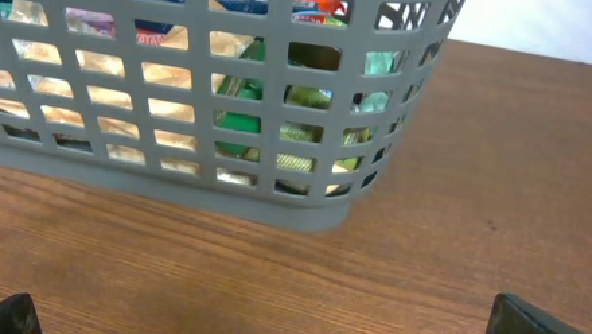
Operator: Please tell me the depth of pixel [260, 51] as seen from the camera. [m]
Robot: I'd say 0.203 m.
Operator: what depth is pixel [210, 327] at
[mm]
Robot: Looks like 247 mm.
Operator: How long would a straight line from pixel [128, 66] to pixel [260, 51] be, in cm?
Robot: It's about 7.0 cm.
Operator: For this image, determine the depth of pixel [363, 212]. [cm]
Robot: I'd estimate 33.0 cm.
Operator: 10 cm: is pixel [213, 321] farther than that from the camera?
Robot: Yep.
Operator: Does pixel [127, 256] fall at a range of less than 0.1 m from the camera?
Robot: Nope.
